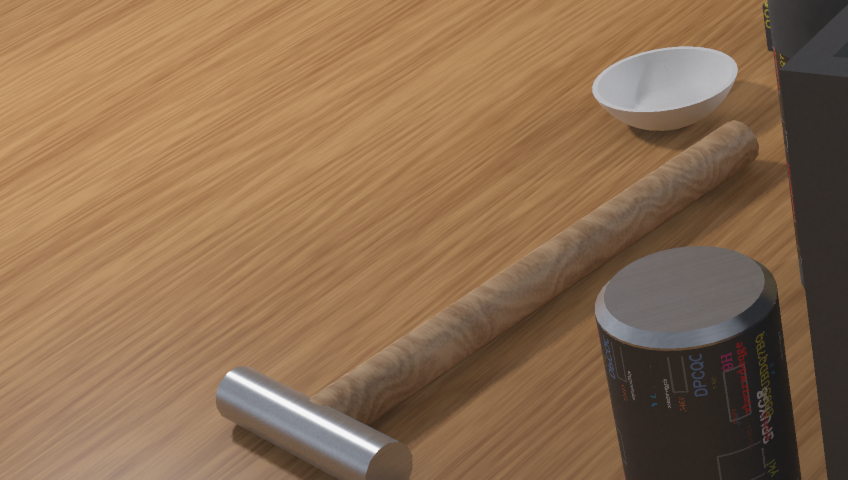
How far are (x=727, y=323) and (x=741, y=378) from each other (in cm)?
2.2

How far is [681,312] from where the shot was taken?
2.140 ft

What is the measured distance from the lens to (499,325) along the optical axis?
87.9 cm

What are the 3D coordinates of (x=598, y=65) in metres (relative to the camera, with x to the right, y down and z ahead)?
(0.108, -0.108, 1.138)

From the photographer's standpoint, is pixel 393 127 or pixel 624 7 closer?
pixel 393 127

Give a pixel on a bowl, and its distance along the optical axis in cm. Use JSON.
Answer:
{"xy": [666, 87], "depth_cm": 107.9}

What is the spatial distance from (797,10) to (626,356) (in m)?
0.212

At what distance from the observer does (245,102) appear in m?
1.198

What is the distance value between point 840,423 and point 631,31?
22.32 inches

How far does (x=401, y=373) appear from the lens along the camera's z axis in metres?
0.845

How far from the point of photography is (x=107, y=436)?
2.905 feet

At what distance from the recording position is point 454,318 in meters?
0.868

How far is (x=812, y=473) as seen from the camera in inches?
29.70

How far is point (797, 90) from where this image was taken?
58.0 cm

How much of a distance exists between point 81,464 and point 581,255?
0.856ft

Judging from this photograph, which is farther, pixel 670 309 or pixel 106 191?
pixel 106 191

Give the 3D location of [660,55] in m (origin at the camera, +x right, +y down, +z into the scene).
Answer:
(0.139, -0.108, 1.082)

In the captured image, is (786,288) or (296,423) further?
(786,288)
